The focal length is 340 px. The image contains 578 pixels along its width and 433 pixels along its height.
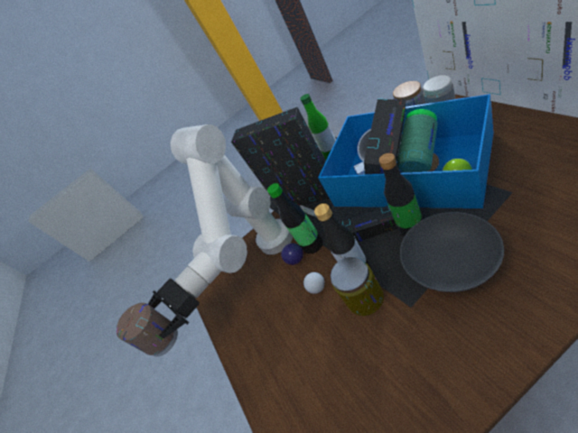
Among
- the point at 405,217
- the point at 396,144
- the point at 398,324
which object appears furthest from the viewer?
the point at 396,144

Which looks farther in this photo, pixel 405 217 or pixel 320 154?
pixel 320 154

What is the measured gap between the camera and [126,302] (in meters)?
2.25

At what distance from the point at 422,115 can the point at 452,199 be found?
0.745ft

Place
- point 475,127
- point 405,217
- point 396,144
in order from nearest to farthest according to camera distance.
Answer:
point 405,217 < point 396,144 < point 475,127

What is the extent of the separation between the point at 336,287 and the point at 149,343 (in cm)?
38.8

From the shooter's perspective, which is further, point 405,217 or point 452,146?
point 452,146

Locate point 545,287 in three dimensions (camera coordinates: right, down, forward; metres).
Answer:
(0.464, 0.128, 0.619)

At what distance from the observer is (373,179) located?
33.15 inches

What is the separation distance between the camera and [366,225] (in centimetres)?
84.6

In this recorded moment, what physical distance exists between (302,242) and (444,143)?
48.7 cm

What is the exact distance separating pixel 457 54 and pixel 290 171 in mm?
634

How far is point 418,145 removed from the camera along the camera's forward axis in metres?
0.83

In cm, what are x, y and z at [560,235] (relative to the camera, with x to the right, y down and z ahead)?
(52.6, 3.8, 66.4)

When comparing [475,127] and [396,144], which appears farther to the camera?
[475,127]

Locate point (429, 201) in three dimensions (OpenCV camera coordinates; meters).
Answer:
(0.339, -0.036, 0.828)

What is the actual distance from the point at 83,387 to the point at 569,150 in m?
2.40

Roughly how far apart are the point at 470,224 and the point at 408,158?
0.682ft

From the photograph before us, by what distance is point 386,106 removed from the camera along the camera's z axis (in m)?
0.87

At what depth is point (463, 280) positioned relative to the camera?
2.252 feet

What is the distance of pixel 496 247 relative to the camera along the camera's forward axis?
26.58 inches

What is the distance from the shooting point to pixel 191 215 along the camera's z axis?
8.436 feet

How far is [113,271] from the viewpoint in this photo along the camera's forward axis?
2.57 m
